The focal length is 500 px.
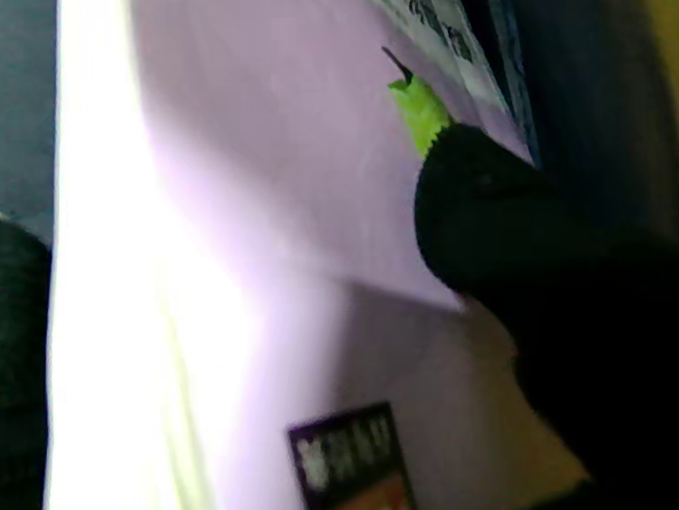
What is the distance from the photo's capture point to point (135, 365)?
6.0cm

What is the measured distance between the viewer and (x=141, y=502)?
0.056m

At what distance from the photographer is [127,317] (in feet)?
0.201

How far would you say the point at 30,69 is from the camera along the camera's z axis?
0.128 m

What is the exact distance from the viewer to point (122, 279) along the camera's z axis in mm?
63

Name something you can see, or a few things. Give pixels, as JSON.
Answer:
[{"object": "lilac book", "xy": [242, 208]}]

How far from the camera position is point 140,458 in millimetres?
57
